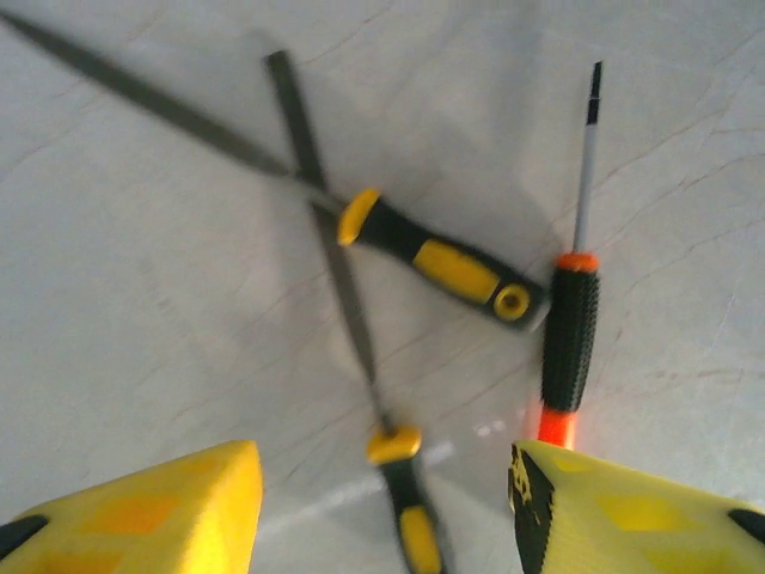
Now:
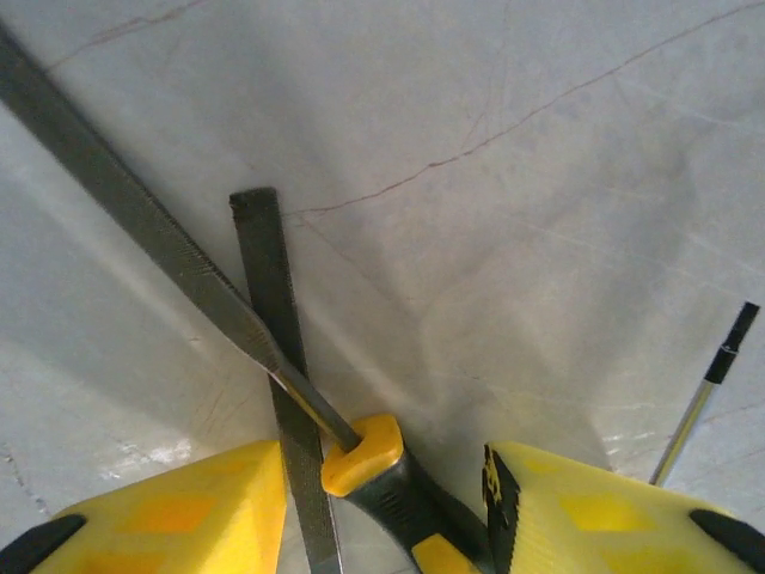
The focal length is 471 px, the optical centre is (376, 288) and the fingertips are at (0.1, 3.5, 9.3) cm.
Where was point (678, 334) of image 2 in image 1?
[560, 103]
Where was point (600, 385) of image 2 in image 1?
[519, 155]
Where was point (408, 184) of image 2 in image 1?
[354, 37]
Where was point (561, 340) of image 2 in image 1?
[478, 123]
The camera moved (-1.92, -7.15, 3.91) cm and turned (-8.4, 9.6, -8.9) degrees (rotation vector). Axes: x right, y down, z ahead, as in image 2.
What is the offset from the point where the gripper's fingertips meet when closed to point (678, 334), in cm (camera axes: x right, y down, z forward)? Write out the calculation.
Match in image 1: (560, 103)
Lens distortion: small
Corrected for the turn = (560, 103) rotated by (8.4, -9.6, 8.9) degrees = (514, 57)
Parallax in y = 57 - 334 = -277 px
Pixels from centre = 57 - 288 = -231 px
Depth = (focal length × move down - pixels from centre × move ahead) / parallax = (471 × (-7.15) - (-231) × 3.91) / (-277) = (-3367.65 - (-903.21)) / (-277) = -2464.44 / (-277) = 8.9 cm
Right of the camera = (x - centre x) × depth / focal length = (678 - 376) × 8.9 / 471 = 5.7 cm
Down from the camera = (y - centre y) × depth / focal length = (334 - 288) × 8.9 / 471 = 0.9 cm
From the fingertips = (right, down, depth) - fingertips = (5.7, 0.9, 8.9) - (0.1, 3.5, 9.3) = (5.6, -2.6, -0.4) cm
Would the fingertips close on that exact spot? no
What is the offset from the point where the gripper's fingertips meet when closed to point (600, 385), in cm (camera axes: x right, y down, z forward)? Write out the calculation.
Match in image 1: (519, 155)
Lens distortion: small
Corrected for the turn = (519, 155) rotated by (8.4, -9.6, 8.9) degrees = (465, 102)
Parallax in y = 102 - 385 = -283 px
Pixels from centre = 102 - 288 = -186 px
Depth = (focal length × move down - pixels from centre × move ahead) / parallax = (471 × (-7.15) - (-186) × 3.91) / (-283) = (-3367.65 - (-727.26)) / (-283) = -2640.39 / (-283) = 9.3 cm
Right of the camera = (x - centre x) × depth / focal length = (600 - 376) × 9.3 / 471 = 4.4 cm
Down from the camera = (y - centre y) × depth / focal length = (385 - 288) × 9.3 / 471 = 1.9 cm
From the fingertips = (right, down, depth) - fingertips = (4.4, 1.9, 9.3) - (0.1, 3.5, 9.3) = (4.3, -1.6, 0.0) cm
Would the fingertips close on that exact spot? maybe
